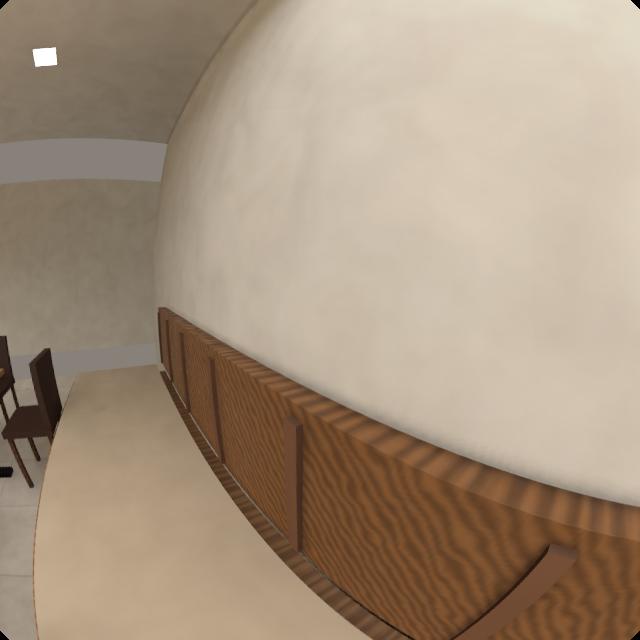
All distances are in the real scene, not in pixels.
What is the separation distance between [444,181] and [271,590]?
42.26 inches

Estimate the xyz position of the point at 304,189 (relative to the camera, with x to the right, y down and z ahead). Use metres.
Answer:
(-0.040, -0.336, 0.636)

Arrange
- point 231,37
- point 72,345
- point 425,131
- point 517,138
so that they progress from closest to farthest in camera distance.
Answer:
point 517,138
point 425,131
point 231,37
point 72,345

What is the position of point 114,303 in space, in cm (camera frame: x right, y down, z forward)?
(-429.2, -34.5, 447.5)

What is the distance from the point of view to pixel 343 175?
0.532 meters

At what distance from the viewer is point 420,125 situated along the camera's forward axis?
0.376 m

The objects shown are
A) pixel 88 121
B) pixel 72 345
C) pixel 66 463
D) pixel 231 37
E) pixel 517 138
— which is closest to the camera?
pixel 517 138

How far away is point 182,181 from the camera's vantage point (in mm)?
1841

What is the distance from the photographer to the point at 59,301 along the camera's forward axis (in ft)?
11.857

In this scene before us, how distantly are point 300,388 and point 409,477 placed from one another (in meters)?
0.373

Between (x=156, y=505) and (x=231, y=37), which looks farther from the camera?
(x=231, y=37)

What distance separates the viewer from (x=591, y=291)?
21.7 cm

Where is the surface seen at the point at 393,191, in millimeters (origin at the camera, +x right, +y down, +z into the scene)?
(135, -236, 443)

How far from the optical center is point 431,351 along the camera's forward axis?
1.364ft

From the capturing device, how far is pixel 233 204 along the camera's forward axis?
98.3 centimetres

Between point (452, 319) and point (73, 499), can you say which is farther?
point (73, 499)

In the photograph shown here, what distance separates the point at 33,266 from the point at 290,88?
6.137 meters

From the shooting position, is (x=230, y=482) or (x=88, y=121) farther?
(x=88, y=121)

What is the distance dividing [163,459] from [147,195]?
5.707 meters

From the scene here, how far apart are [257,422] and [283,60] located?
130.8 cm

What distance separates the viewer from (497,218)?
1.021 feet

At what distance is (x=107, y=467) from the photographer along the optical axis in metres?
0.857

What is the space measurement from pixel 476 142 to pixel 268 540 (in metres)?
1.293
